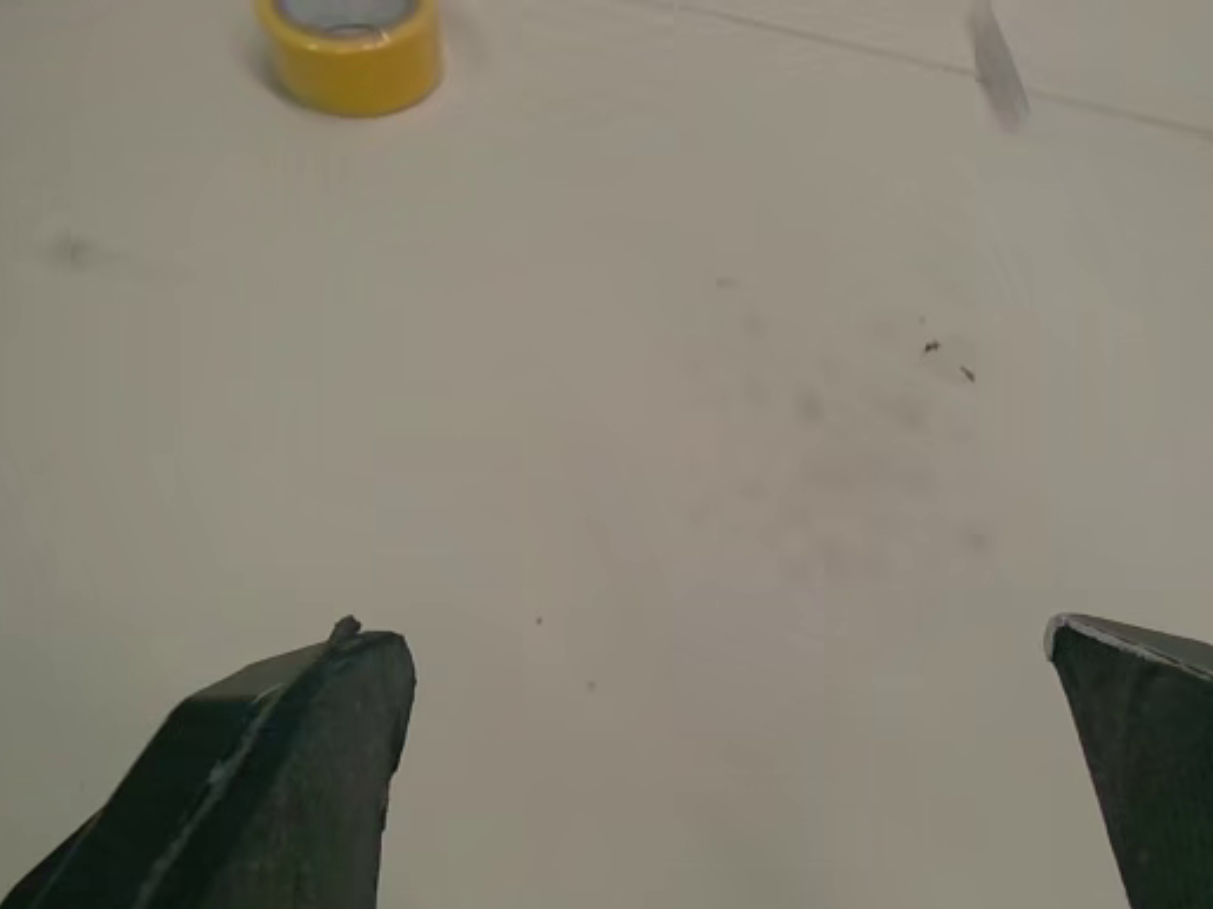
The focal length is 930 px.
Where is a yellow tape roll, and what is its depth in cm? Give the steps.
Position in the image: (349, 38)
Opposite edges: (272, 51), (441, 51)
Size in the image = 441 − 272 = 169 px
True size ≈ 4.3 cm
Distance from the camera = focal length × true size ÷ size in the image = 930 × 4.3 ÷ 169 = 23.7 cm
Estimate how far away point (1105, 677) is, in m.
0.091
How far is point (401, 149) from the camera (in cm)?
24.2
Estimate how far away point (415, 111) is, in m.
0.248
